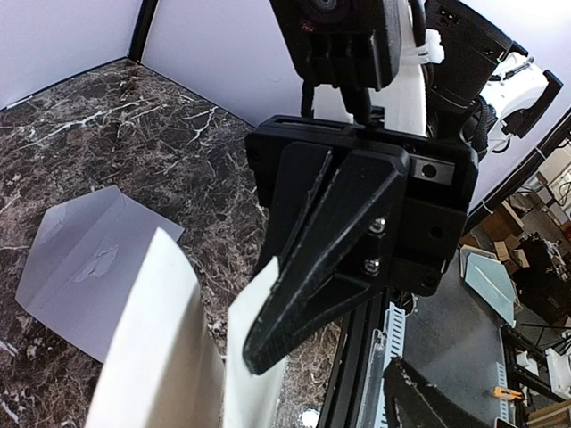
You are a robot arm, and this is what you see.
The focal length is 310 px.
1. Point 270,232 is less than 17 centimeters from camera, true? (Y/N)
Y
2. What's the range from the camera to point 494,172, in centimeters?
About 62.0 centimeters from the camera.
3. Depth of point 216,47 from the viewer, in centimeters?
66.5 centimeters.
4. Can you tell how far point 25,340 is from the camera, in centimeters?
I'd estimate 22.9 centimeters.
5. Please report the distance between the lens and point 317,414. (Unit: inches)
Depth: 12.9 inches.
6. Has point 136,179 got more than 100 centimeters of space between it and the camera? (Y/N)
N
